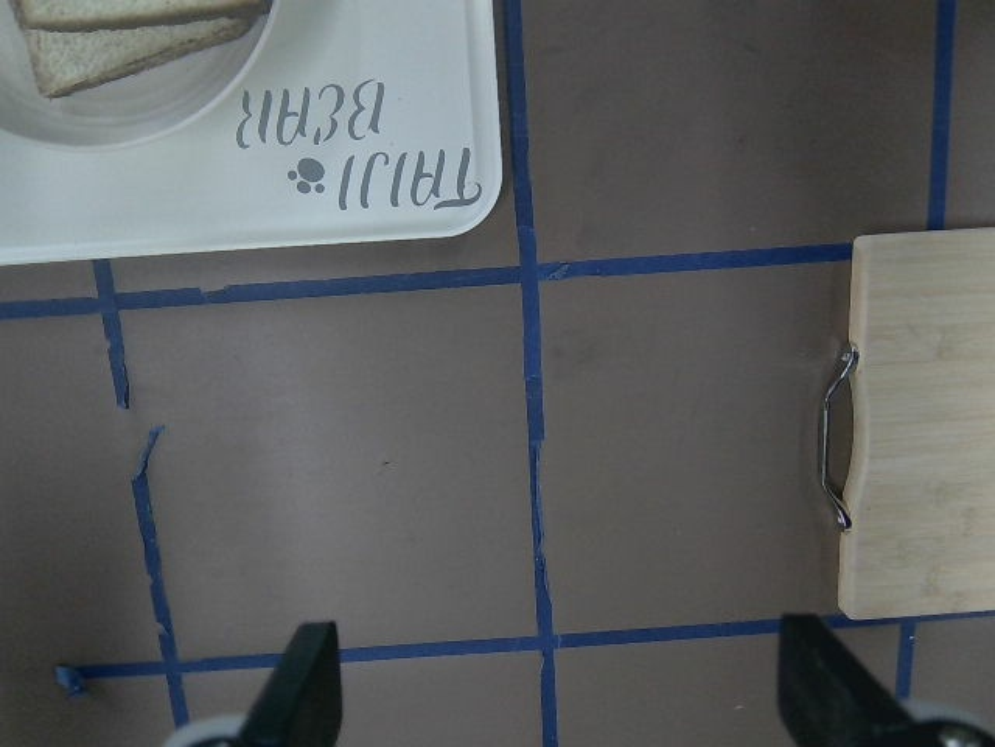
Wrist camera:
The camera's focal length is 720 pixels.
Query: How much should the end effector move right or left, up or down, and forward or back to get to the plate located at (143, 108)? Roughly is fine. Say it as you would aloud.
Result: twenty-one centimetres left, eighteen centimetres up, twenty-six centimetres forward
